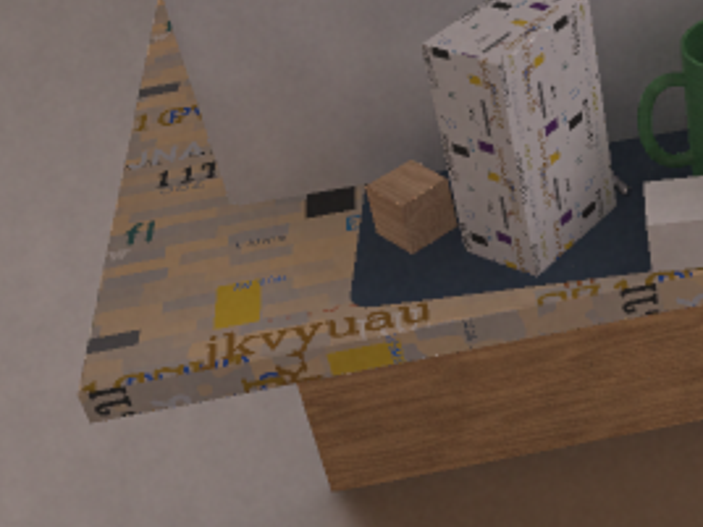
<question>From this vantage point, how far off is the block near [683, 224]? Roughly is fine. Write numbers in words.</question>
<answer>ninety-three centimetres</answer>
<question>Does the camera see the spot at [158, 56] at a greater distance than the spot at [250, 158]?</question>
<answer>yes</answer>
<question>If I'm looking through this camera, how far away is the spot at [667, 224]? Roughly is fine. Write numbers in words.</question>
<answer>ninety-three centimetres</answer>
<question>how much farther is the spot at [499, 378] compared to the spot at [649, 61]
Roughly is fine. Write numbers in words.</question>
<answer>eighty-eight centimetres</answer>
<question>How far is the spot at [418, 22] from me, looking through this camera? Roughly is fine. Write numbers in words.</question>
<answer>one hundred four centimetres</answer>
